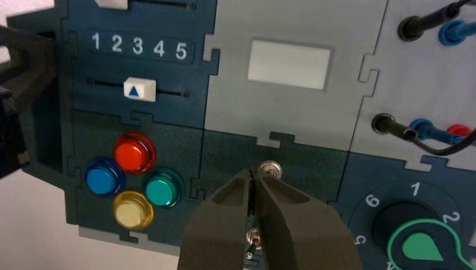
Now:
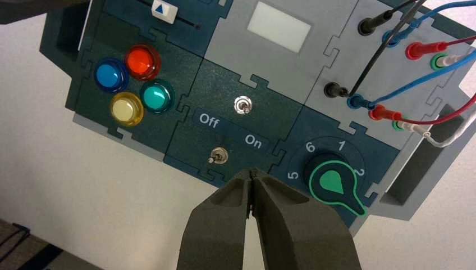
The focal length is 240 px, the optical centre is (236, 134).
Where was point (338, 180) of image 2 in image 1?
[431, 244]
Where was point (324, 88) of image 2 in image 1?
[372, 123]
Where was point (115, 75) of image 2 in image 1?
[108, 176]
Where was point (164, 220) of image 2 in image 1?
out of view
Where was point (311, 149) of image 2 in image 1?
[375, 203]
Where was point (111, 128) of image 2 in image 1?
[123, 234]
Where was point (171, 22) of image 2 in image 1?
[152, 100]
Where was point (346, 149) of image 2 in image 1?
[423, 192]
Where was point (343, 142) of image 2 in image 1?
[417, 184]
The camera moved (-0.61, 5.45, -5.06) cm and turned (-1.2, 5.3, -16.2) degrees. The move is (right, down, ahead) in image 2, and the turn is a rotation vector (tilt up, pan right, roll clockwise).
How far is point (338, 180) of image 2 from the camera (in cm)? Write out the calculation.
Match in image 1: (431, 244)
Lens distortion: small
Corrected for the turn = (431, 244) rotated by (1.2, -5.3, 16.2) degrees = (361, 275)
Shift in y = 275 - 180 = 95 px
Pixels from centre = 275 - 134 = 141 px
Depth = (focal length · move down - pixels from centre · move ahead) / shift = (240 · 5.45 - 141 · (-5.06)) / 95 = (1308 - (-713.46)) / 95 = 2021.46 / 95 = 21.3 cm
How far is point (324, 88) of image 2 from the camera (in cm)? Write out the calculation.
Match in image 1: (372, 123)
Lens distortion: small
Corrected for the turn = (372, 123) rotated by (1.2, -5.3, 16.2) degrees = (343, 152)
Shift in y = 152 - 88 = 64 px
Pixels from centre = 152 - 134 = 18 px
Depth = (focal length · move down - pixels from centre · move ahead) / shift = (240 · 5.45 - 18 · (-5.06)) / 64 = (1308 - (-91.08)) / 64 = 1399.08 / 64 = 21.9 cm
